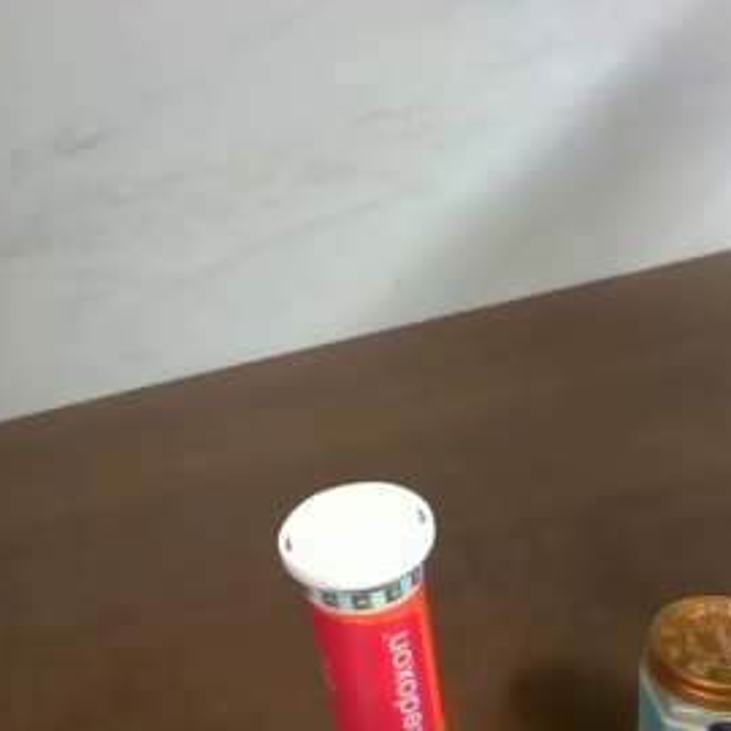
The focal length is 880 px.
Width-wise, the white cap comes in at 3.2 centimeters.
Comparing the small gold-lidded jar with the white cap, the nearer to the camera is the white cap.
distance from the white cap at pixel 358,532 to the small gold-lidded jar at pixel 718,675 is roughly 12.7 centimeters
